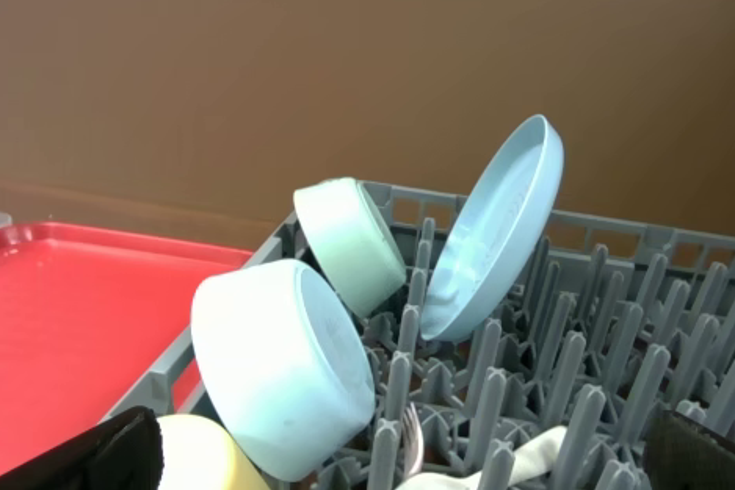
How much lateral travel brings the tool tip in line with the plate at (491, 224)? Right by 7.0 centimetres.
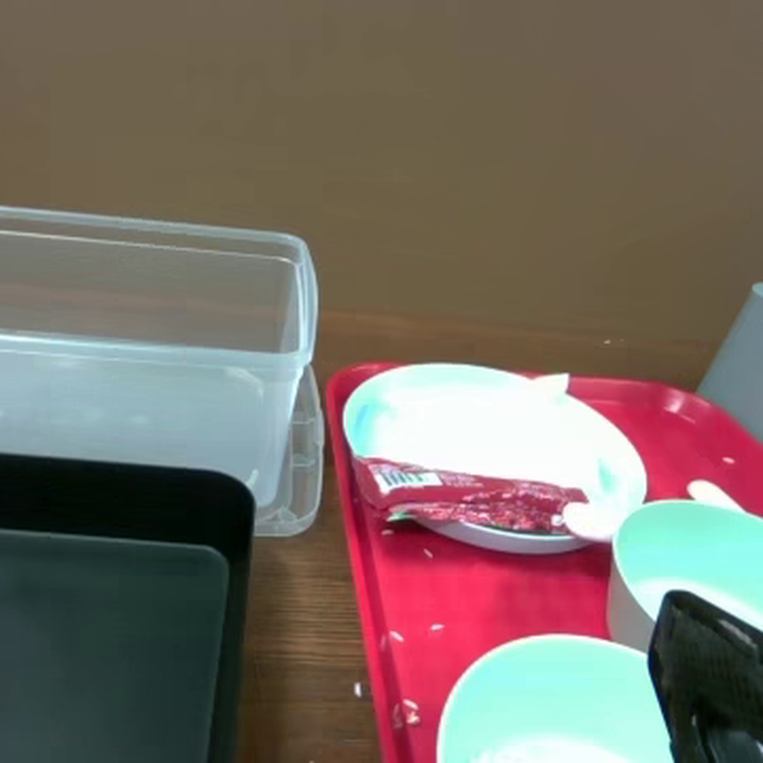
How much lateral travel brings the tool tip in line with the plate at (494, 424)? Right by 11.8 centimetres.
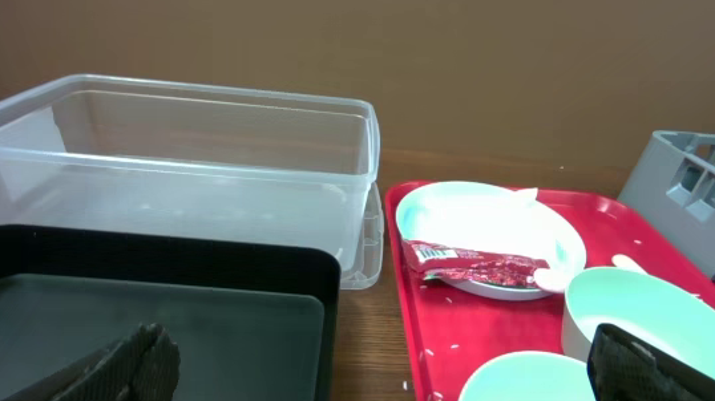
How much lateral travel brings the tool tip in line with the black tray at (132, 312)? Left by 18.0 centimetres.
